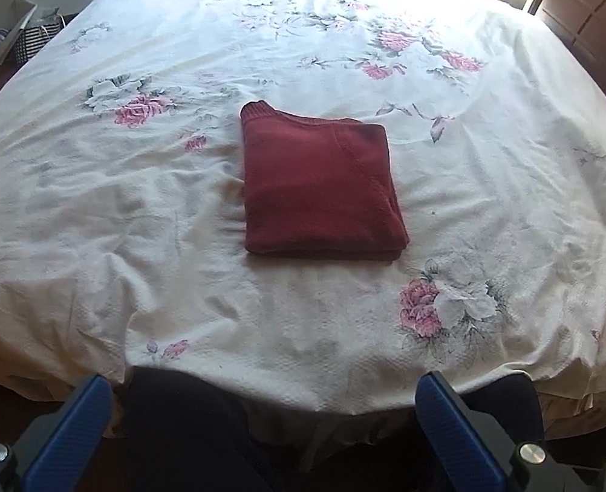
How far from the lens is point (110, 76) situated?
761 mm

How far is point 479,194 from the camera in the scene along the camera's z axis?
2.045ft

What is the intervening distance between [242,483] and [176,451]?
0.076 meters

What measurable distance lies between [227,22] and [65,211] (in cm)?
83.1

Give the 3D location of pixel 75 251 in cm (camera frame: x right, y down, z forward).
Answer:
(-32.9, 0.3, 47.0)

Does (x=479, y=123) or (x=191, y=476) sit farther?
(x=479, y=123)

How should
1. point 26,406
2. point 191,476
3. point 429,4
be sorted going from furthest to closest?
point 429,4
point 26,406
point 191,476

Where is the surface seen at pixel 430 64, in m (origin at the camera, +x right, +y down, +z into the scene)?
(0.367, -0.512, 0.920)

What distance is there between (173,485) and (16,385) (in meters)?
0.517

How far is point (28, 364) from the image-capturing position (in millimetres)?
408

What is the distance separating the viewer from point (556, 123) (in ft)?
2.562

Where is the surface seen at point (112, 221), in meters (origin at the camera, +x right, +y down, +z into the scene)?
(-0.286, -0.041, 0.509)

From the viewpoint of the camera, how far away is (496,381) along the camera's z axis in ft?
1.453

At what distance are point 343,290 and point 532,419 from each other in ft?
1.071

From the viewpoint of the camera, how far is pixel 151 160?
1.937 ft

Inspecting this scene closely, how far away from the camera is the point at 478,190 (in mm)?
630

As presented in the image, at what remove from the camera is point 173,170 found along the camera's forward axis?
58.1 centimetres

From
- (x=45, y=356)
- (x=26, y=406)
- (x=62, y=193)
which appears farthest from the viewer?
(x=26, y=406)

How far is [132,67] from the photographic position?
795mm

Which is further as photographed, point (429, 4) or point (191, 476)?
point (429, 4)

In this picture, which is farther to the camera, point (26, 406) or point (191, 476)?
point (26, 406)

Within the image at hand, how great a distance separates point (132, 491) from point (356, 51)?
1.080 meters

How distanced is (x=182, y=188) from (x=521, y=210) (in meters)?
0.607
